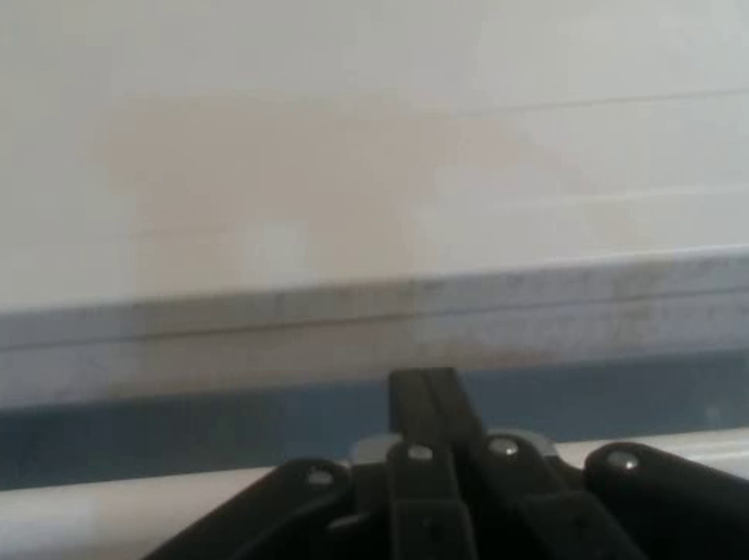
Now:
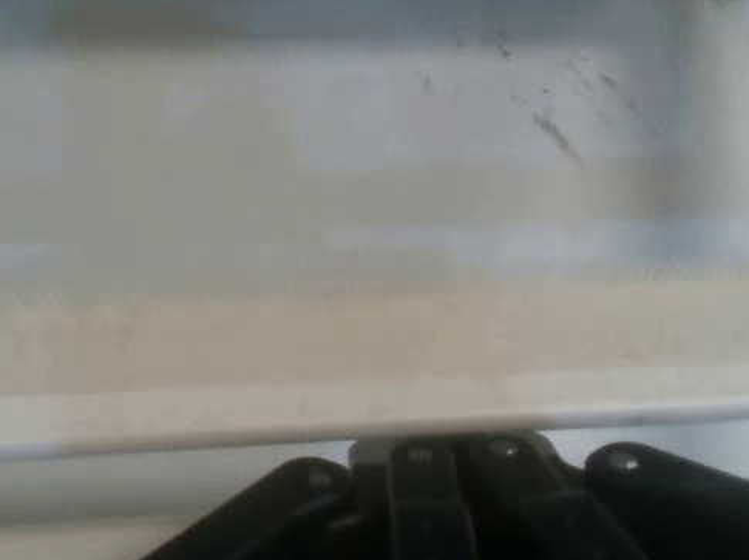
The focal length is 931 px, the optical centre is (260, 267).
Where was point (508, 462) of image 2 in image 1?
on the gripper
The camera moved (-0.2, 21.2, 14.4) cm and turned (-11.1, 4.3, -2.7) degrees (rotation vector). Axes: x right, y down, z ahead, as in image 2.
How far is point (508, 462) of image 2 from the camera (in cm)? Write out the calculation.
In image 1: it moves with the camera, so can't triangulate
Estimated depth ≈ 13.5 cm
